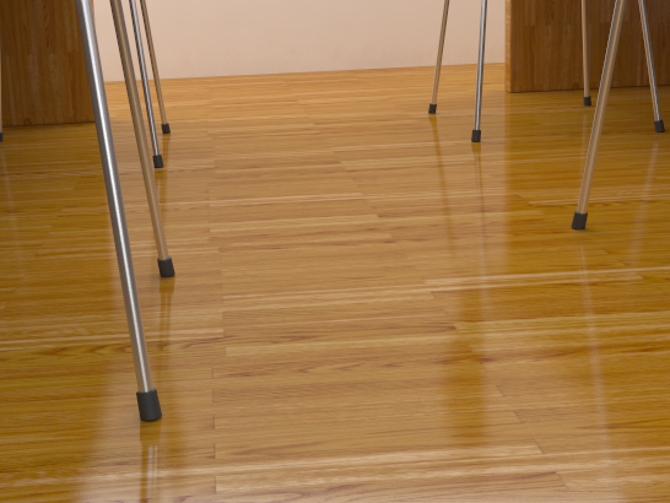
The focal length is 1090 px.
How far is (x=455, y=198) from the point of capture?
5.33 feet

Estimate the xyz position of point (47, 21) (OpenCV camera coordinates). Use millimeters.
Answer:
(-667, -533, 2463)

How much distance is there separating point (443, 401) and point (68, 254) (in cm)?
65

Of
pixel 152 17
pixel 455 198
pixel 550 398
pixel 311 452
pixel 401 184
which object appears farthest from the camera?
pixel 152 17

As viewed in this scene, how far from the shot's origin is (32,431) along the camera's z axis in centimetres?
85

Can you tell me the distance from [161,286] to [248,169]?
694 millimetres

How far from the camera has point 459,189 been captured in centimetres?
168

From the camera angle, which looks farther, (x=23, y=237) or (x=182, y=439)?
(x=23, y=237)

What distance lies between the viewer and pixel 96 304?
1165 mm

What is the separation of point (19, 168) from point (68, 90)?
58 cm

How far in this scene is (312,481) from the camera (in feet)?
2.51

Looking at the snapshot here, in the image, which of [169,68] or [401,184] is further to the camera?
[169,68]

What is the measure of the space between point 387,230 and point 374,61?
2.17 metres

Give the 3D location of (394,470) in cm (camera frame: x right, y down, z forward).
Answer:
(4, 15, 78)

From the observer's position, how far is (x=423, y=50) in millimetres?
3541

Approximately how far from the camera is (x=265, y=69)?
3.50m

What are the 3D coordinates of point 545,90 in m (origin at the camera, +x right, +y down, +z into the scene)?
(0.54, -0.41, 2.81)

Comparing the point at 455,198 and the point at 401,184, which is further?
the point at 401,184

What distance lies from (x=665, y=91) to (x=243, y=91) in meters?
1.12

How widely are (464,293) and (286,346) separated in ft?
0.78

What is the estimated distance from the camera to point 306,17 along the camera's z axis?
11.4 ft

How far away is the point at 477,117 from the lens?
82.3 inches

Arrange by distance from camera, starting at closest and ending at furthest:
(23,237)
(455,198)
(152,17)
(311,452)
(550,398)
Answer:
1. (311,452)
2. (550,398)
3. (23,237)
4. (455,198)
5. (152,17)
